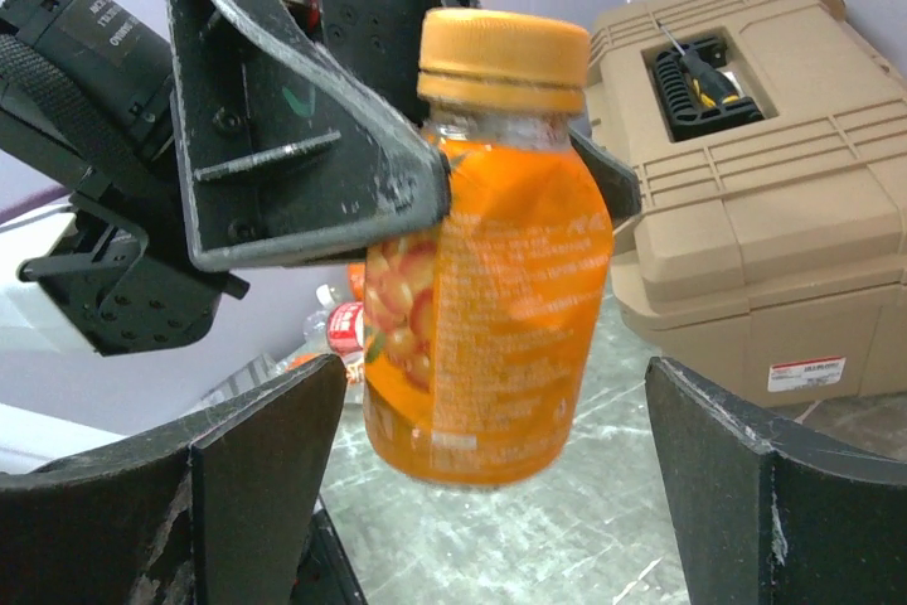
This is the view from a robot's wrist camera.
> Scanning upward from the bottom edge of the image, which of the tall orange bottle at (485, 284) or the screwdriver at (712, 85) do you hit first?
the tall orange bottle
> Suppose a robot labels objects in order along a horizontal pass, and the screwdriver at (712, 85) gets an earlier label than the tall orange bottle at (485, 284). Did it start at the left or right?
right
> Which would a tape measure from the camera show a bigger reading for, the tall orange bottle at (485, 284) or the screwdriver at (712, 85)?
the screwdriver
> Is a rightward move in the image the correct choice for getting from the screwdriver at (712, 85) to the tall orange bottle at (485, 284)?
no
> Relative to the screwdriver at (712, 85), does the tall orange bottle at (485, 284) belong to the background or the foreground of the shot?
the foreground
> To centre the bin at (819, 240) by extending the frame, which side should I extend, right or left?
right
